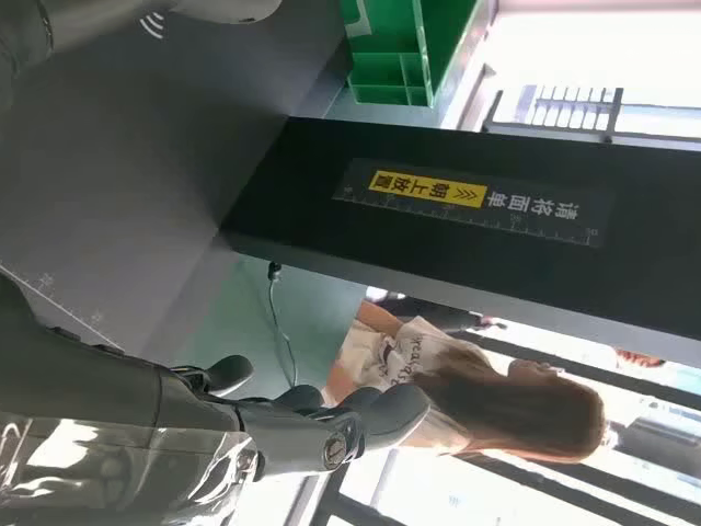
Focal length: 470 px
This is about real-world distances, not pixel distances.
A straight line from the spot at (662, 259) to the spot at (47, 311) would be 0.38 m long.
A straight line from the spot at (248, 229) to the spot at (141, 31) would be 0.17 m long.
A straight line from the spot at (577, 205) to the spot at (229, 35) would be 0.29 m long.
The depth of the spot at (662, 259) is 0.30 m.
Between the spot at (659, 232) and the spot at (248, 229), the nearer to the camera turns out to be the spot at (659, 232).
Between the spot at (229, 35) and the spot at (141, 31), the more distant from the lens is the spot at (229, 35).
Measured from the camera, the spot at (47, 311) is 0.28 m away.
